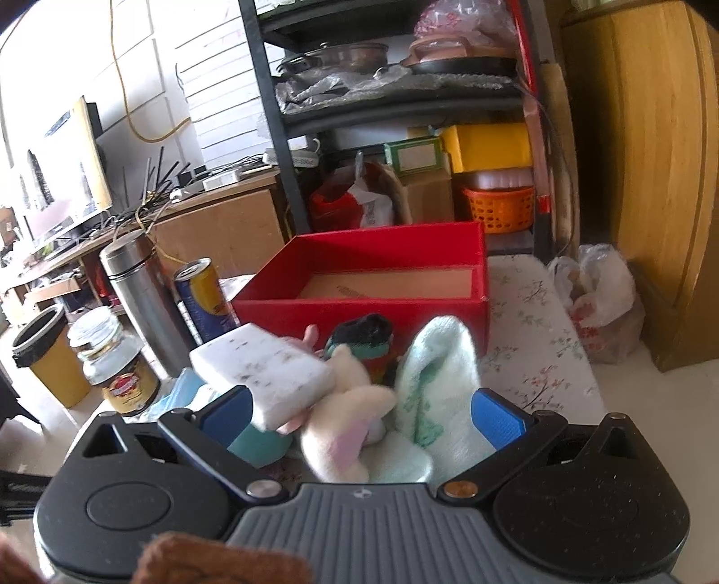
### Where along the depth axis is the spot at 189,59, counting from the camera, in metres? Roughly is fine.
About 0.76 m.

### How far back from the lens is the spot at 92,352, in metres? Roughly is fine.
About 0.26 m.

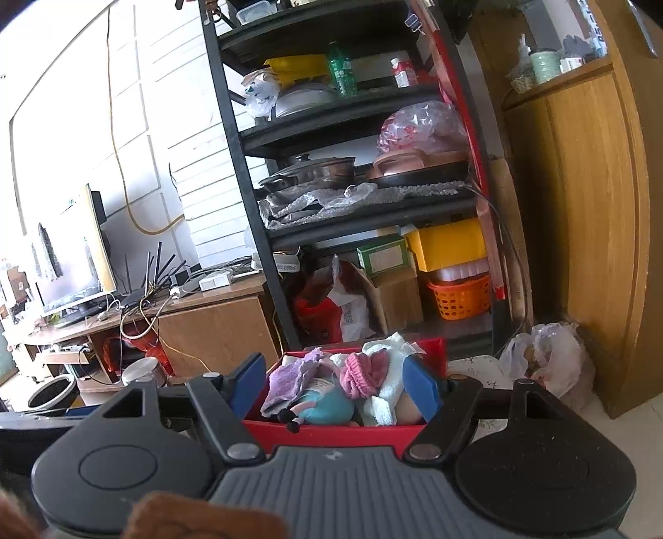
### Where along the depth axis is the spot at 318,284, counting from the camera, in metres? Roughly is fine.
About 0.92 m.

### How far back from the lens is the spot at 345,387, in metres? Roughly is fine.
About 0.35 m.

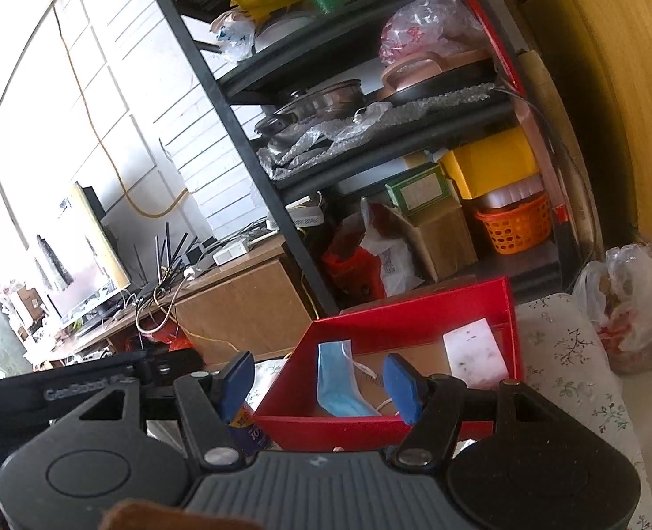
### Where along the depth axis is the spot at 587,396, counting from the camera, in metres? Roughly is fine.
About 0.22 m.

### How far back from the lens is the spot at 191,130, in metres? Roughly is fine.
About 0.96 m.

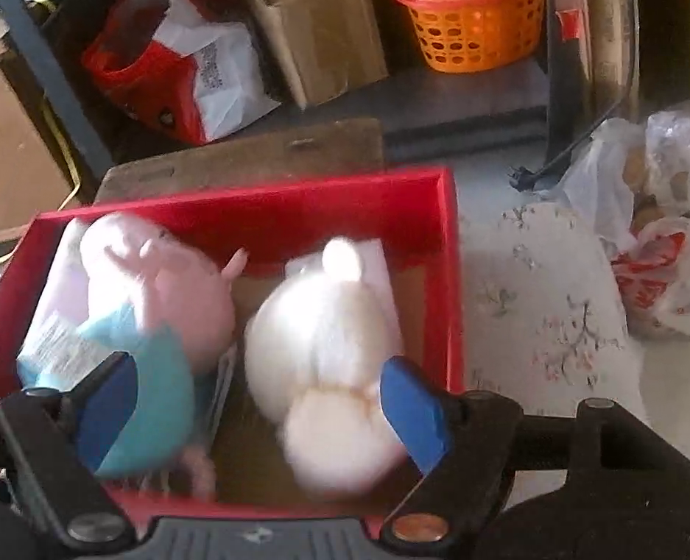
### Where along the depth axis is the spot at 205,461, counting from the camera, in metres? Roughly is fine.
About 0.23 m.

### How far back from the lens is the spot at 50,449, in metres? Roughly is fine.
About 0.07 m.

